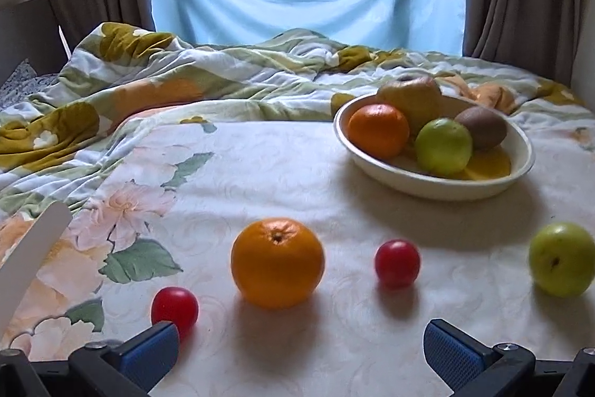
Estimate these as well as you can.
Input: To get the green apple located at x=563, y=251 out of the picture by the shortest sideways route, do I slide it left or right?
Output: Right
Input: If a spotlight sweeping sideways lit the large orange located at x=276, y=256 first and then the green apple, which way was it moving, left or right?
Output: Right
